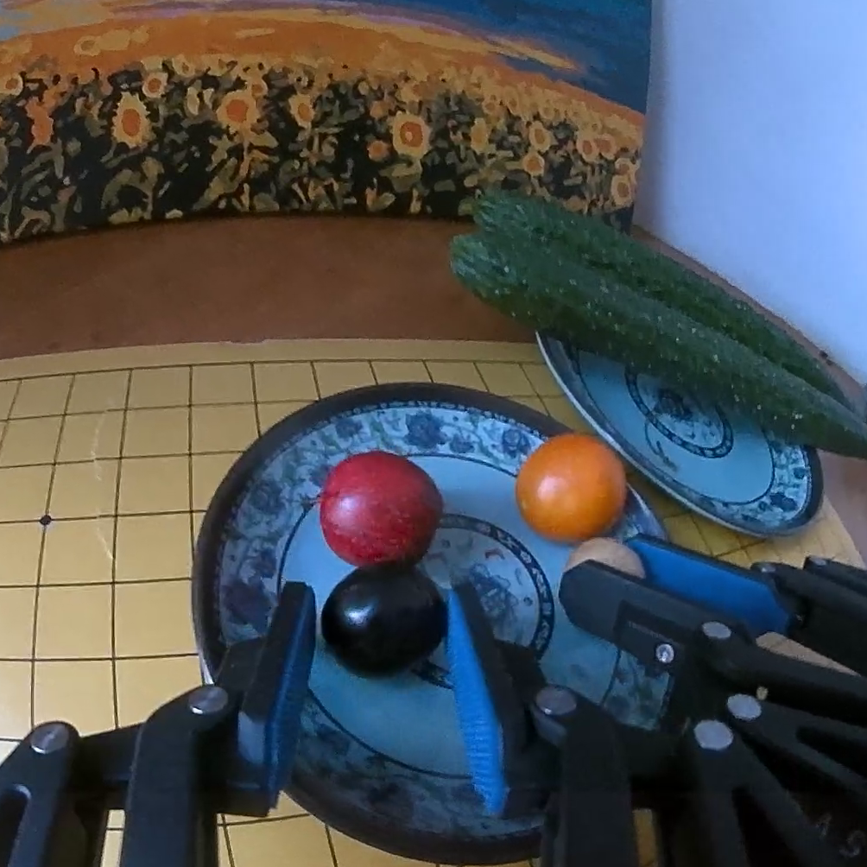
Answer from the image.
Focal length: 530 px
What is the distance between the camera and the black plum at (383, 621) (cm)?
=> 11.5cm.
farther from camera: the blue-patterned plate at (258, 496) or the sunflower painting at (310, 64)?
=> The sunflower painting.
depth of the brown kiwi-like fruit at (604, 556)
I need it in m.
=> 0.135m.
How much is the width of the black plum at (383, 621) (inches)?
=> 1.1in.
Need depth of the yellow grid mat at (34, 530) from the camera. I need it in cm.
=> 13.7cm.
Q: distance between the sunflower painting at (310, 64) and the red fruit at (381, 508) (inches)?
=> 11.1in.
